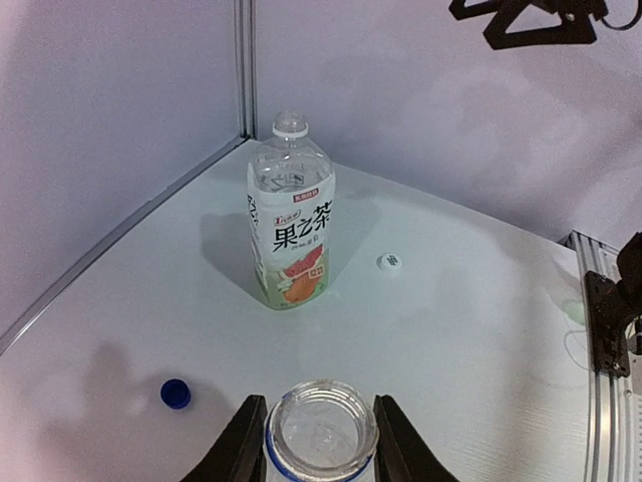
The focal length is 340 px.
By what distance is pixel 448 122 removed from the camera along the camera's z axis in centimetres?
55.4

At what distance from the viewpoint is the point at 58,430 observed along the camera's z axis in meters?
0.251

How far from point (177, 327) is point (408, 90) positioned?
0.523 meters

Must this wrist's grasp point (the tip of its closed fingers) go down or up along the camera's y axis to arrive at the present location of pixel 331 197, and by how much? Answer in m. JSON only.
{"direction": "up", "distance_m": 0.089}

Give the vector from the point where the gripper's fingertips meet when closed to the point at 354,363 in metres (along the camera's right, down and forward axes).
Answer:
(0.039, 0.087, 0.261)

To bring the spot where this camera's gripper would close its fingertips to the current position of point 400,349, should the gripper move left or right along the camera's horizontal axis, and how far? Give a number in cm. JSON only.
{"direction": "right", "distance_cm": 9.4}

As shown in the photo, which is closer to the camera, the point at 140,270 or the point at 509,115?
the point at 140,270

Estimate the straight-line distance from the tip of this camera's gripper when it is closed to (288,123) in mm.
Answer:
235

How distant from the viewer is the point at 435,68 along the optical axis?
0.506m

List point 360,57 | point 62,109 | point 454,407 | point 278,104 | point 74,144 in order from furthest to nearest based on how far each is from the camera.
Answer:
point 278,104
point 360,57
point 74,144
point 62,109
point 454,407

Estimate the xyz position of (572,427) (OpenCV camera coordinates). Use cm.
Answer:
(30.3, 22.9, 28.3)

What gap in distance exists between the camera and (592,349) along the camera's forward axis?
35.9cm

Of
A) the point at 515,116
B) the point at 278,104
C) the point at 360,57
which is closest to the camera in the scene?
the point at 515,116

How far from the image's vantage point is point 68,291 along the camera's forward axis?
384mm

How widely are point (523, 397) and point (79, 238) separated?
64.2 cm

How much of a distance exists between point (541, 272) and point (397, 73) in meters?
0.414

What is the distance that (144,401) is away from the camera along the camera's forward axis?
0.297 meters

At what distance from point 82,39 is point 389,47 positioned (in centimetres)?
47.8

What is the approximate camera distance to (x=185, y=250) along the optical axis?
46.0cm

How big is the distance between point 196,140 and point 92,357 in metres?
0.443

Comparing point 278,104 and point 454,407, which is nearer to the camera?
point 454,407

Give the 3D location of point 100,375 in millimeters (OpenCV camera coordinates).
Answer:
(-246, 158, 309)

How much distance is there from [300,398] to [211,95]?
640 millimetres

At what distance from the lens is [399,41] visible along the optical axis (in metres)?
0.503

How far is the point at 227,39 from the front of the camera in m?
0.578

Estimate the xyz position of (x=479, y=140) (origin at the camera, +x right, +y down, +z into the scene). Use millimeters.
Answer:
(288, -170, 545)
